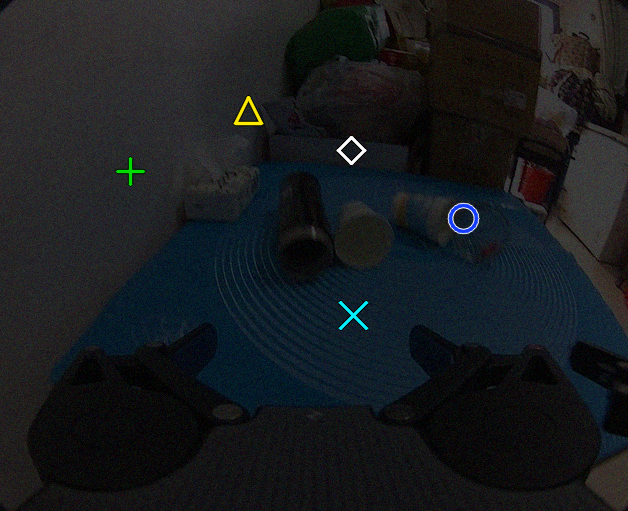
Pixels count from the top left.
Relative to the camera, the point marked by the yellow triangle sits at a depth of 24.4 inches.
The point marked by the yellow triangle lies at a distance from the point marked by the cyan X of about 22.1 inches.
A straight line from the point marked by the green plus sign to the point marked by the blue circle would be 18.1 inches long.
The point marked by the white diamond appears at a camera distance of 27.1 inches.
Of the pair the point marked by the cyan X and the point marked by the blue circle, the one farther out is the point marked by the blue circle.
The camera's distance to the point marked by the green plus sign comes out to 12.2 inches.
